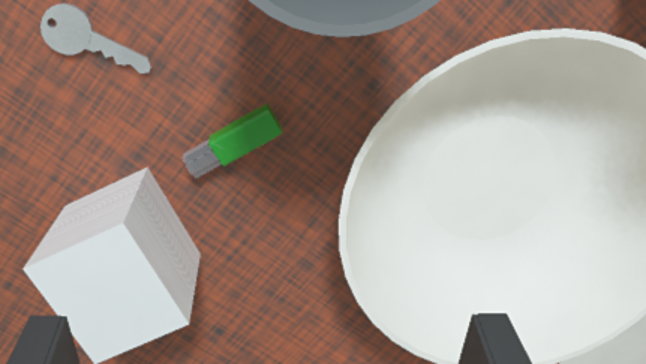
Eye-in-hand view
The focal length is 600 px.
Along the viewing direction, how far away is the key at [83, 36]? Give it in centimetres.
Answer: 25.2 cm
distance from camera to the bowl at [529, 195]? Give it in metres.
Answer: 0.305 m
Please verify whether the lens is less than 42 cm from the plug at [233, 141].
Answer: Yes
